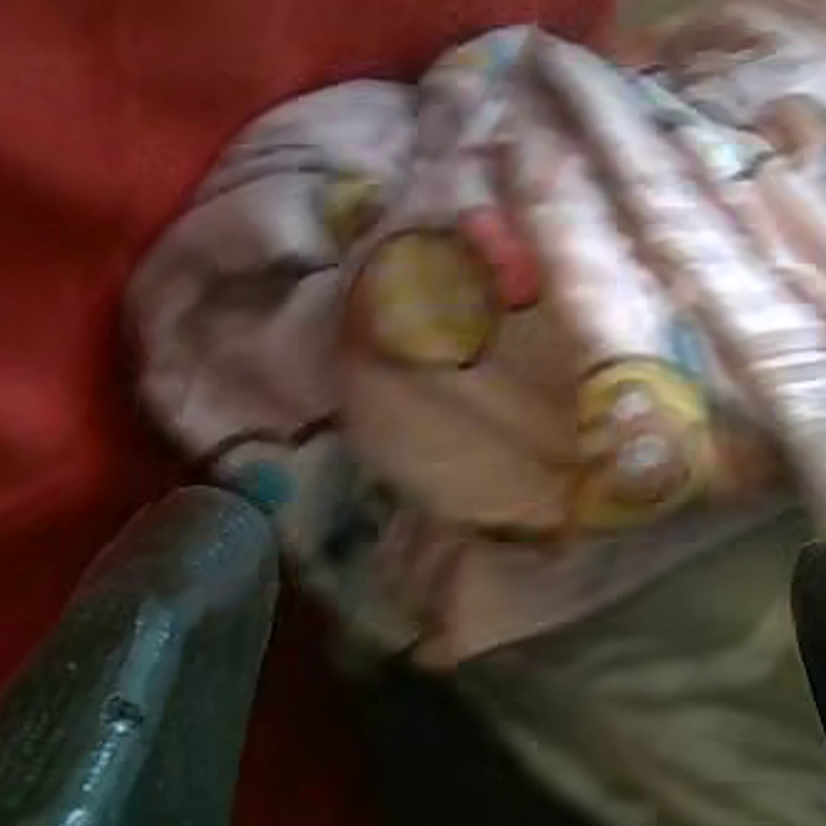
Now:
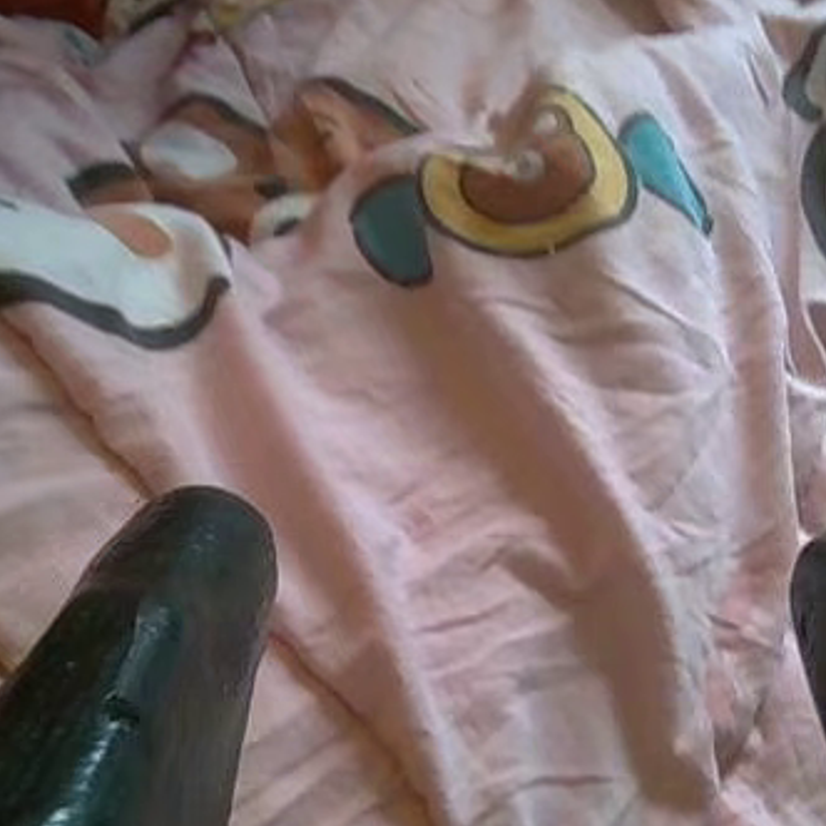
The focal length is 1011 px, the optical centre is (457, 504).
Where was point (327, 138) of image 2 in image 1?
[797, 125]
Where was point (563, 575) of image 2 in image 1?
out of view
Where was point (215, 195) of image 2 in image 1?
hidden
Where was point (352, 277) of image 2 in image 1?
out of view
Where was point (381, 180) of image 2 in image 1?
out of view
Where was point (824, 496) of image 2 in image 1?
out of view
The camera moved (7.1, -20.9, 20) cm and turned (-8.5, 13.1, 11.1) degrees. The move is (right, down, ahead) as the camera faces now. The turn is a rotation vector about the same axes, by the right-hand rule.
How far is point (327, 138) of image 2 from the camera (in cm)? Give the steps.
Match in image 1: (797, 125)
Lens distortion: small
With the camera's turn undone = (797, 125) rotated by (8.5, -13.1, -11.1) degrees = (475, -76)
Disparity in y = -76 − 138 = -214 px
Pixels from centre = -76 − 504 = -580 px
Depth = (focal length × move down − pixels from centre × move ahead) ÷ disparity = (1011 × (-20.9) − (-580) × 20) ÷ (-214) = (-21129.9 − (-11600)) ÷ (-214) = -9529.9 ÷ (-214) = 44.5 cm
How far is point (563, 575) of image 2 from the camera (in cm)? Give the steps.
Match in image 1: out of view, so can't triangulate
Estimated depth ≈ 28.1 cm
